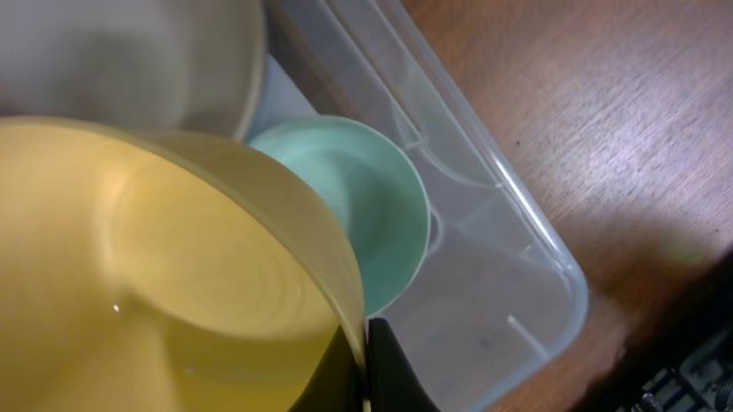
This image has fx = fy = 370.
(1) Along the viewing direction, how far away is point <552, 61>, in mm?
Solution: 269 millimeters, roughly.
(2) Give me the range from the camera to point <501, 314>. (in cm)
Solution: About 29.6 centimeters from the camera.
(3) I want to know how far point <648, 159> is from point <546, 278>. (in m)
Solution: Around 0.122 meters, point to point.
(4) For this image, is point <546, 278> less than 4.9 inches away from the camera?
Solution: no
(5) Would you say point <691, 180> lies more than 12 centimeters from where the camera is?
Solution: yes
